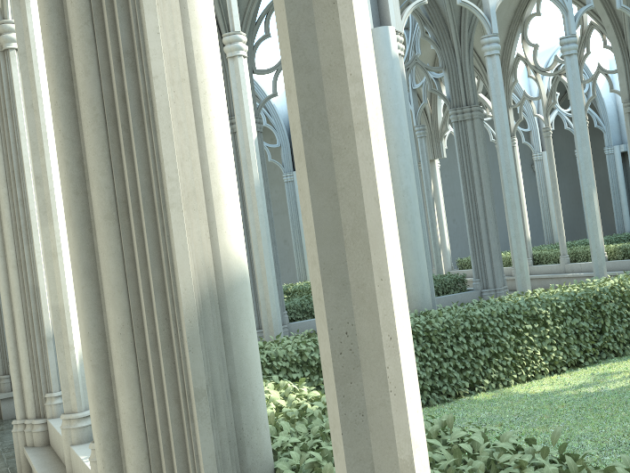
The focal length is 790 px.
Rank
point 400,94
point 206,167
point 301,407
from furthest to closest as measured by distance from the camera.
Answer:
point 400,94 → point 301,407 → point 206,167

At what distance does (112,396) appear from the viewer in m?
2.96

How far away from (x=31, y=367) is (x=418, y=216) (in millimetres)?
4192

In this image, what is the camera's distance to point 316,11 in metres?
1.55

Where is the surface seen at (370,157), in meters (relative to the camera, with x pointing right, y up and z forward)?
(0.11, 0.15, 1.53)

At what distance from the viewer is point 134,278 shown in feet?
9.55

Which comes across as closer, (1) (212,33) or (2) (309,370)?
(1) (212,33)

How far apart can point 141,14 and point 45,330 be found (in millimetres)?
4761

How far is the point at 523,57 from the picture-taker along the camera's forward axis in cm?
2016

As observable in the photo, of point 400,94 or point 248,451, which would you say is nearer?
point 248,451

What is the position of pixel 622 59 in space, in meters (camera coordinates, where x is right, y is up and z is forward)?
(6.70, 3.86, 16.88)

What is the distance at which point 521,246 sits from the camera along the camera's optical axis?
9.52 m

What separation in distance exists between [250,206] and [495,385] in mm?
3138

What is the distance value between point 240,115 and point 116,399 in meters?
5.55

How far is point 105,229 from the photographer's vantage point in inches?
115

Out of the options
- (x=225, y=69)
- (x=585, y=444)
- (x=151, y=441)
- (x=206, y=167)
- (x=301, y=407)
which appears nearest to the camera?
(x=151, y=441)

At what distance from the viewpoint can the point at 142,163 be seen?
112 inches

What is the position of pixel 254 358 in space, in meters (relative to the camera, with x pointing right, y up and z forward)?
(-0.24, -0.48, 3.14)

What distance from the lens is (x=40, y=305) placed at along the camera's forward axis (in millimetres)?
7002

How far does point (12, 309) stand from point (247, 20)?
291 inches

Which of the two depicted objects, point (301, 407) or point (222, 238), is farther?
point (301, 407)

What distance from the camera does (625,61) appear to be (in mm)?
16876

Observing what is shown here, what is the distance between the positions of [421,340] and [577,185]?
27011 millimetres
